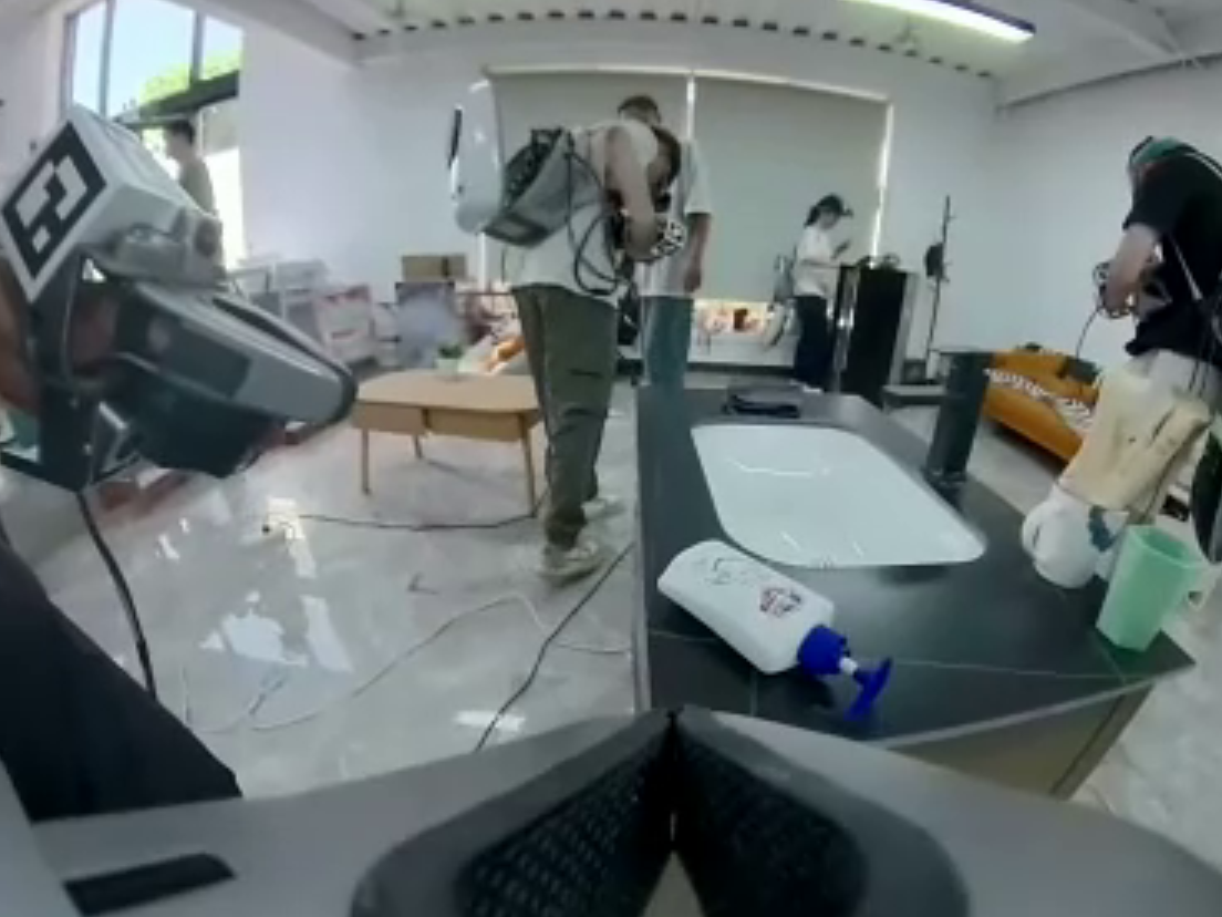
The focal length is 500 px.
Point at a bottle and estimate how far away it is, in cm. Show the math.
Position in the image: (768, 616)
Edges: (670, 565), (882, 683)
Size in the image = sqrt((882 - 670)^2 + (683 - 565)^2) = 243 px
True size: about 16.7 cm
Distance from the camera = focal length * true size / size in the image = 500 * 16.7 / 243 = 34.4 cm
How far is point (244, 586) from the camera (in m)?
1.36
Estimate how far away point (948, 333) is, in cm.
416.1
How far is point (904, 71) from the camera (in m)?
3.43
